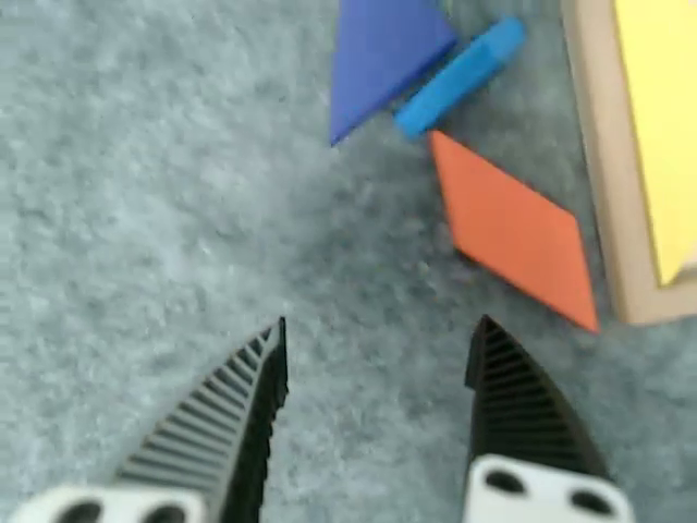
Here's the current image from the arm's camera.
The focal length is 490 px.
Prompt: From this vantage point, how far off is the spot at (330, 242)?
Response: Roughly 154 millimeters.

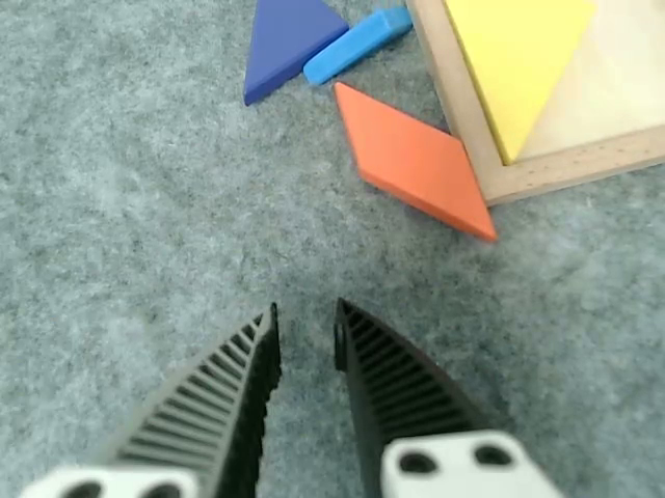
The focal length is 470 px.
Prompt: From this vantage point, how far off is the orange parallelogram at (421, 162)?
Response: Roughly 155 millimeters.

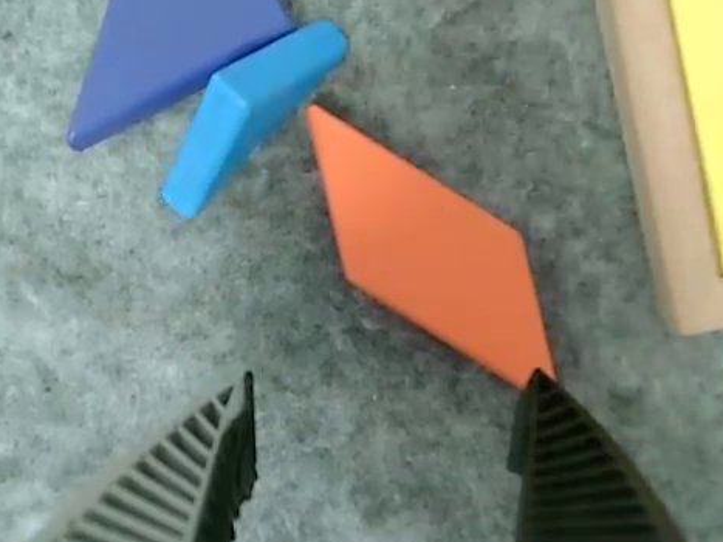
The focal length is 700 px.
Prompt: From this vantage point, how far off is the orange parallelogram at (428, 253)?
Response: Roughly 136 millimeters.

